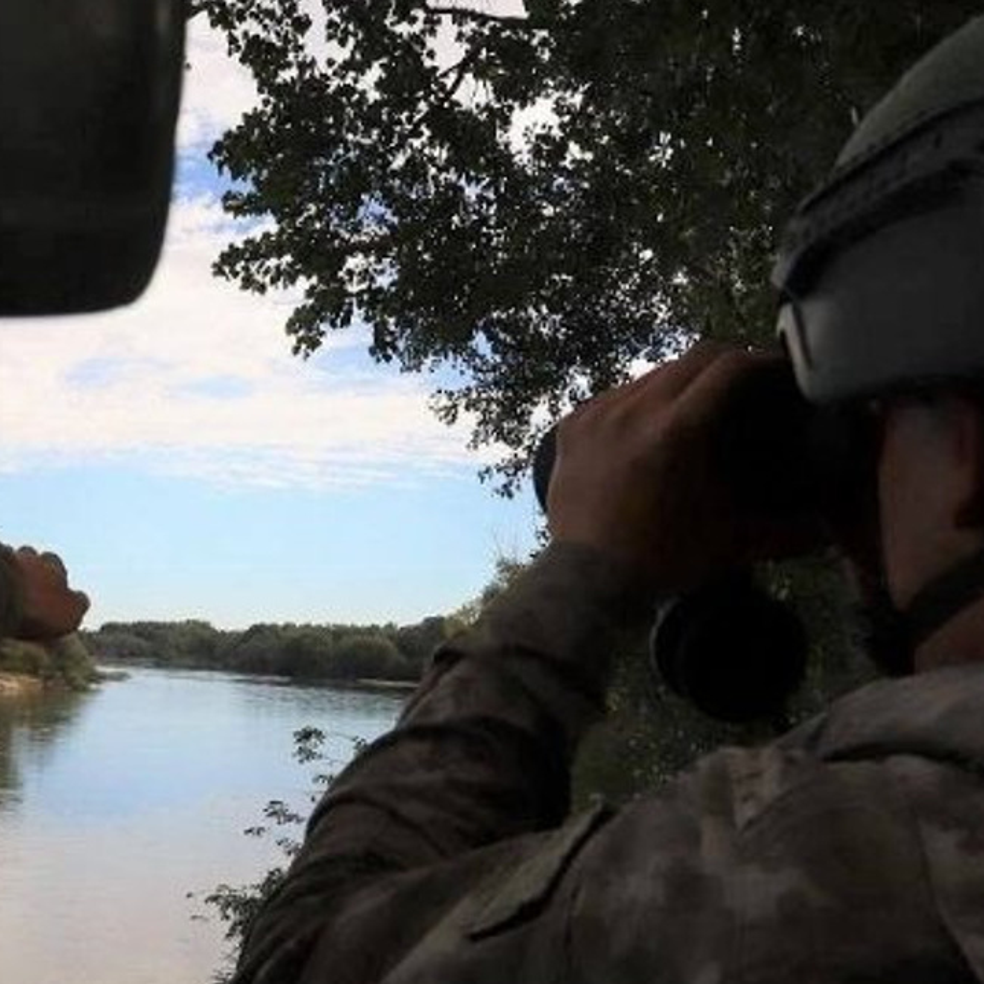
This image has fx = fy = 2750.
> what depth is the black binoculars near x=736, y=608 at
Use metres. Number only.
1.413
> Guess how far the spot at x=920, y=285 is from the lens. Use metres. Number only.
1.243
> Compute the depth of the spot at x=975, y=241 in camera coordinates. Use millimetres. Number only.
1230
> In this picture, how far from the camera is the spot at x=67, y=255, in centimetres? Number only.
75.5
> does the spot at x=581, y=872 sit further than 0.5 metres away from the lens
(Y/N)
Y
